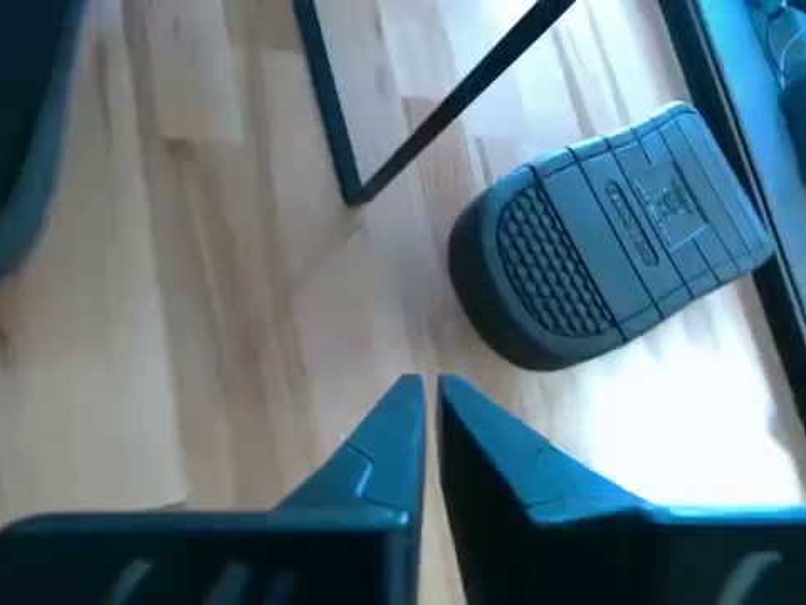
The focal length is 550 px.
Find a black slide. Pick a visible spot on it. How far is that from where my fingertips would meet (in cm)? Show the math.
Where the fingertips would meet: pixel (437, 396), depth ≈ 10.9 cm
Black slide: pixel (613, 236), depth ≈ 23.0 cm
Ahead = object depth - fingertip depth = 23.0 - 10.9 = 12.1 cm
Right of the fingertips ≈ 8.6 cm
Down from the fingertips ≈ -4.7 cm
Straight-line distance = √(ahead² + right² + down²) = √(12.1² + 8.6² + (-4.7)²) = 15.6 cm
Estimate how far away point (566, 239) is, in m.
0.218
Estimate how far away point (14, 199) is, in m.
0.172
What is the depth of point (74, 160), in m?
0.208
